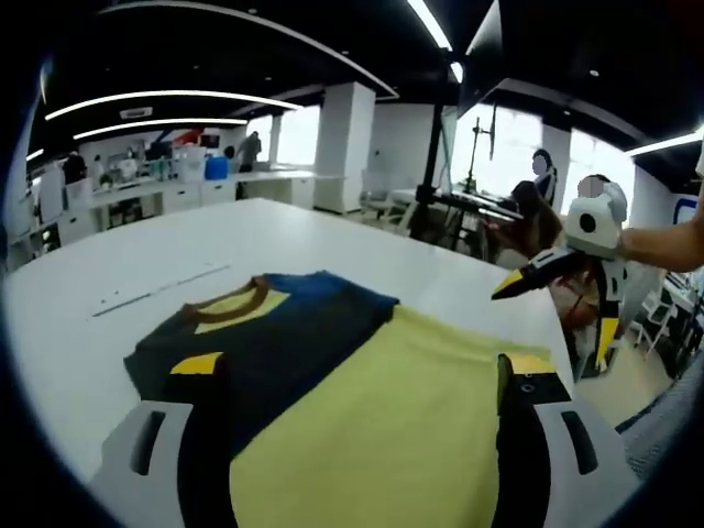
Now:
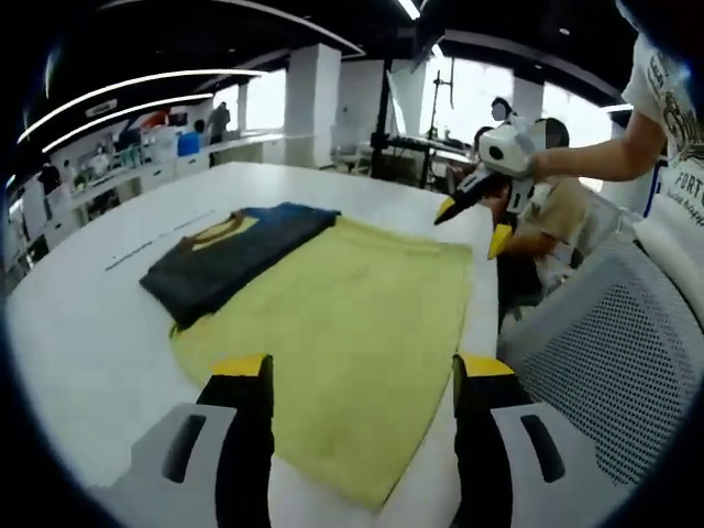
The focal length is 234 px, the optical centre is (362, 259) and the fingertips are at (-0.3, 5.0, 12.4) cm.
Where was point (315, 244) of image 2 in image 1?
[369, 353]
